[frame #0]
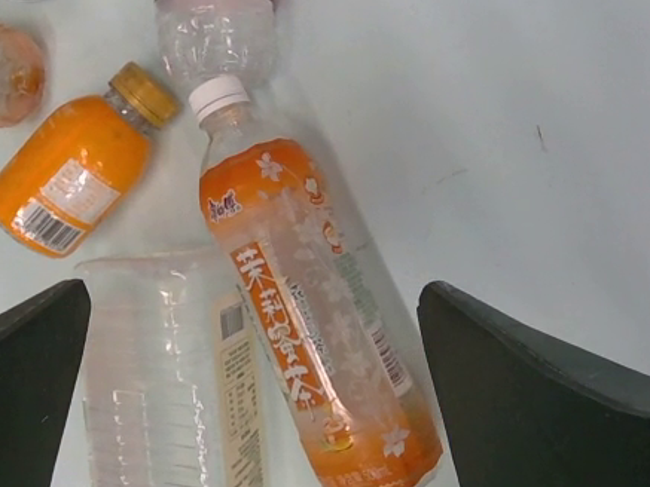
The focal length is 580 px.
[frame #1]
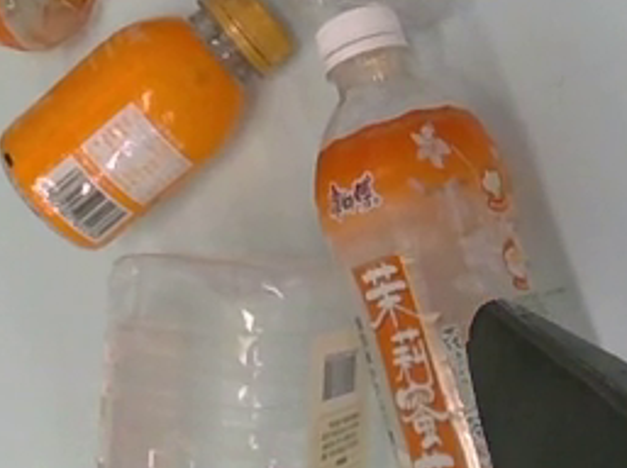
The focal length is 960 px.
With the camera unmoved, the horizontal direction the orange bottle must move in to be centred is right.
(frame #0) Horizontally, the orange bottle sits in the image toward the left.
